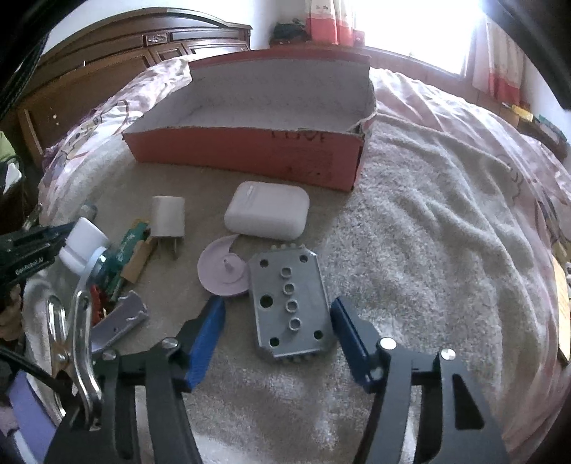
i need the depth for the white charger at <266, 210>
about 14 cm
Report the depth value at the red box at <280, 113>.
about 25 cm
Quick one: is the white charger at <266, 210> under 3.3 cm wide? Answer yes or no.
no
